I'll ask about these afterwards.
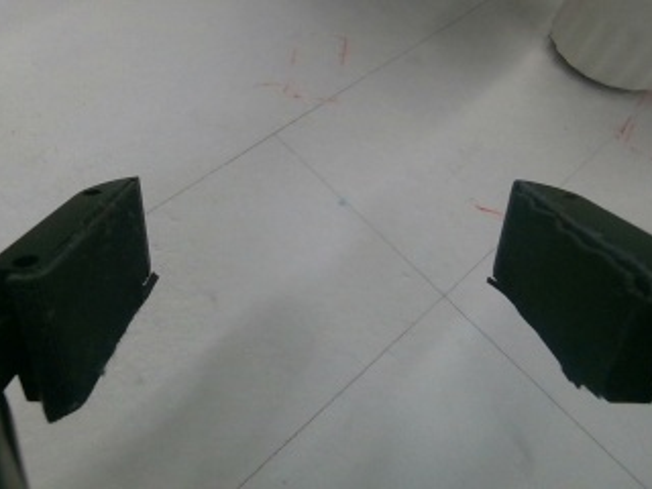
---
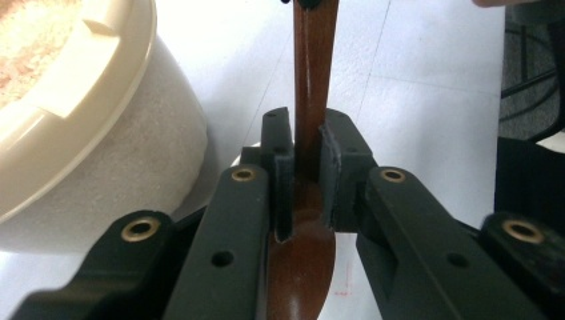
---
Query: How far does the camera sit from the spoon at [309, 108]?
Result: 0.099 m.
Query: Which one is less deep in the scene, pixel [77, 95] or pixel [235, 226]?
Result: Pixel [235, 226].
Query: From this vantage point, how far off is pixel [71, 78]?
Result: 0.115 m.
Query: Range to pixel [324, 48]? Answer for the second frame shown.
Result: 0.090 m.
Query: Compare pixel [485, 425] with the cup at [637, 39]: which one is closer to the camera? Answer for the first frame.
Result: Pixel [485, 425].
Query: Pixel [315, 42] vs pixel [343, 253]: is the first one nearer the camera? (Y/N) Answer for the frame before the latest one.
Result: N.
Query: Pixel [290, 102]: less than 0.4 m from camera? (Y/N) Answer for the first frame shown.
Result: Y.
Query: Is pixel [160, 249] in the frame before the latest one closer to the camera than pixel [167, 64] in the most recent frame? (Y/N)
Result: Y.
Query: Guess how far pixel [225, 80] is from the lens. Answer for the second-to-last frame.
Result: 0.194 m.
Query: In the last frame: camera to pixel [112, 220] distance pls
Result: 0.174 m.
